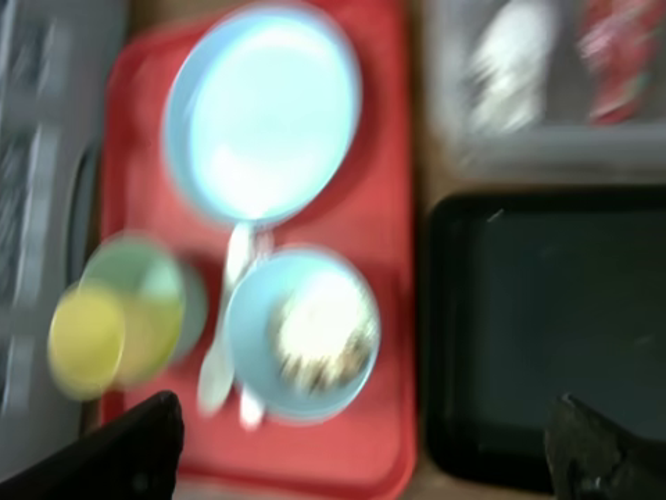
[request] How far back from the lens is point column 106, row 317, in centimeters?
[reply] approx. 37.3 centimeters
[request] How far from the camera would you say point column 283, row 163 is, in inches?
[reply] approx. 15.0 inches
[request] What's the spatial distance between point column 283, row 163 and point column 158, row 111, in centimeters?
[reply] approx. 15.4 centimeters
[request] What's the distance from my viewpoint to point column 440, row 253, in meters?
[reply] approx. 0.319 meters
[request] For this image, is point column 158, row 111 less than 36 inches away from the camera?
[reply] yes
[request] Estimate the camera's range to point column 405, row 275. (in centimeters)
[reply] approx. 32.3 centimeters
